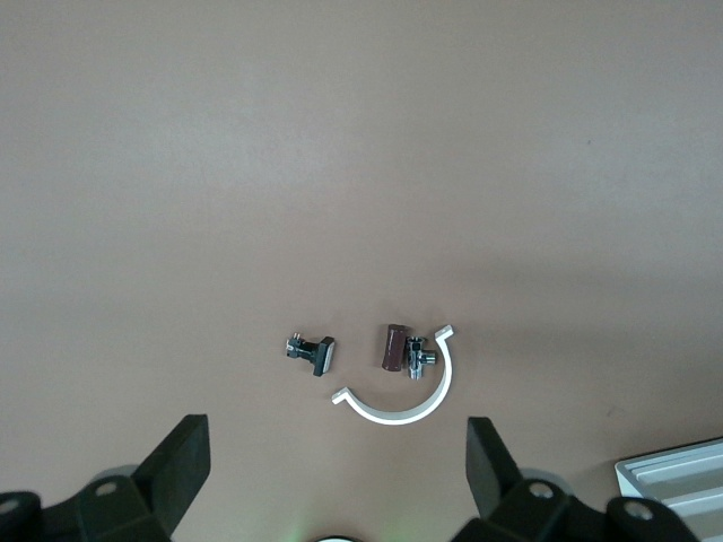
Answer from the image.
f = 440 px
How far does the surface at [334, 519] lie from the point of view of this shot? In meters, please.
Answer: I'd say 0.678 m.
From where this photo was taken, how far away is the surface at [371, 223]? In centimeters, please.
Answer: Somewhere near 59.7 cm.
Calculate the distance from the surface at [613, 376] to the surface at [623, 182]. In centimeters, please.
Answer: Best guess: 27.3 cm.
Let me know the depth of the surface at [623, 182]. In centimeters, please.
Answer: About 57.6 cm from the camera.
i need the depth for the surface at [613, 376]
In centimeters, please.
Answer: Around 62.3 cm.
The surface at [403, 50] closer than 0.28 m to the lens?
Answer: No.
